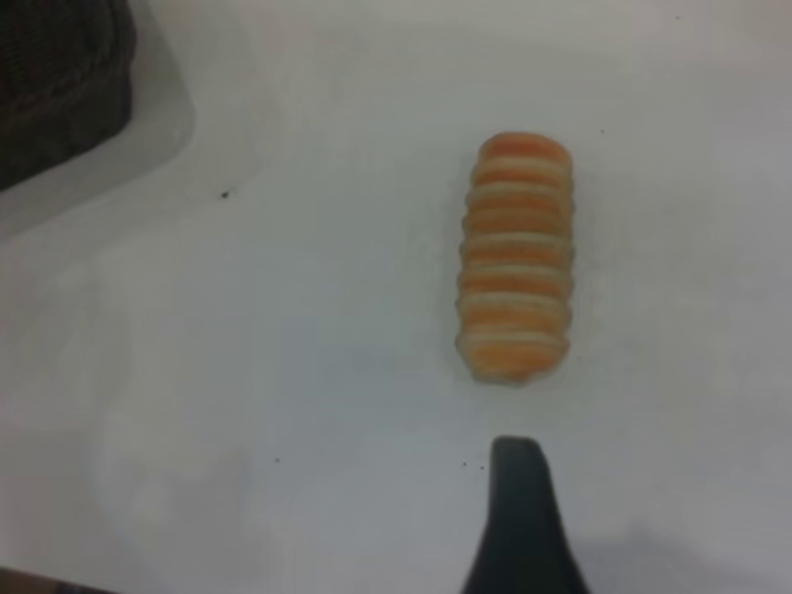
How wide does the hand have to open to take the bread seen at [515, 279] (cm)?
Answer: 6.1 cm
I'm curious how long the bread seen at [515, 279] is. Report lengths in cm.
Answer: 14.2 cm
